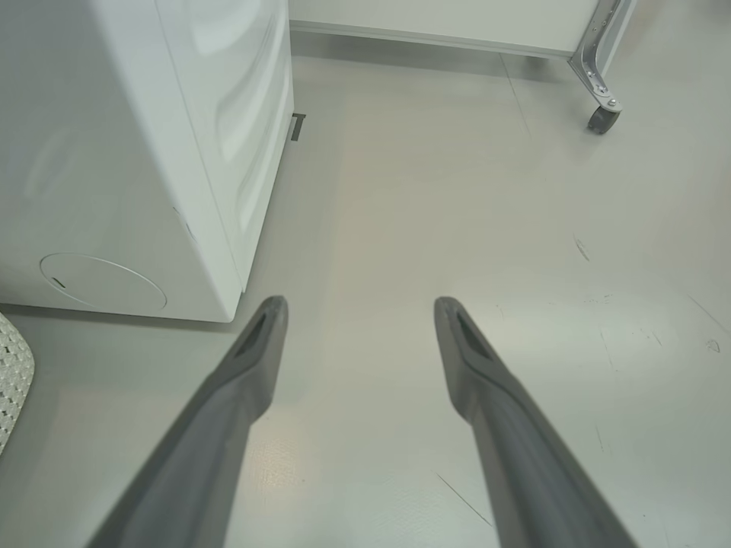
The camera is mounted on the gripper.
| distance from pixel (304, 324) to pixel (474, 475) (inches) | 9 |
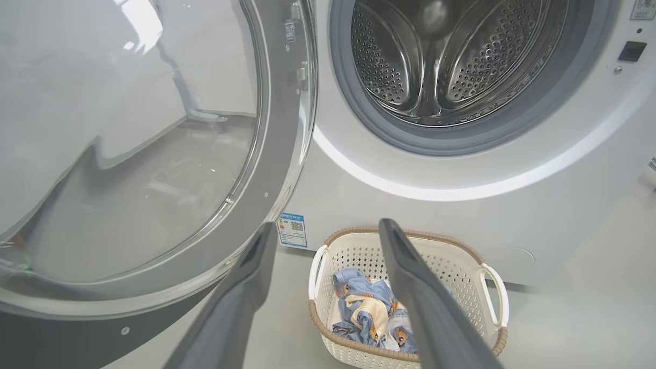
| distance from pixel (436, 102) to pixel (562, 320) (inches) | 22 |
